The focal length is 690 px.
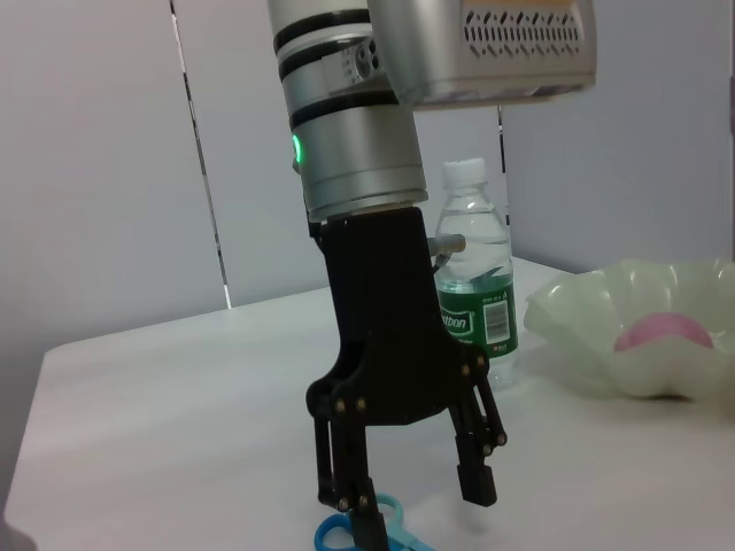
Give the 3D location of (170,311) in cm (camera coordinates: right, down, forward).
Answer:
(-25.5, 4.3, 86.8)

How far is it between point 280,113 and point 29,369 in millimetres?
425

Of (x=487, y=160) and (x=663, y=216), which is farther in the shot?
(x=487, y=160)

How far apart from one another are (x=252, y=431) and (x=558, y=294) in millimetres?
280

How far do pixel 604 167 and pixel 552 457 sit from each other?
424mm

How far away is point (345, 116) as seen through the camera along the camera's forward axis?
0.937ft

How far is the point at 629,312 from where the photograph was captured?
23.96 inches

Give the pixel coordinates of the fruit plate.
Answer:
[574,320]

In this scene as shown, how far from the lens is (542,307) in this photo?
1.872ft

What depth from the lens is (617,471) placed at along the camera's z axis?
0.413 meters

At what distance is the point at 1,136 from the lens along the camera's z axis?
2.524 feet

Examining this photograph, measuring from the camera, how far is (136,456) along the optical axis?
0.507 metres

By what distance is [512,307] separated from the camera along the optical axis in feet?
1.748

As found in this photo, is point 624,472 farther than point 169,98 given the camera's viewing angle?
No

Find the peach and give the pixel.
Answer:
(666, 333)

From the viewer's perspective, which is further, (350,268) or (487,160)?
(487,160)

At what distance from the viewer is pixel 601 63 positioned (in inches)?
28.79

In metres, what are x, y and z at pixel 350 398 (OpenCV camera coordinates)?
(-0.010, 0.050, 0.288)

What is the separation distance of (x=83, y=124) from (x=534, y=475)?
63.8 centimetres
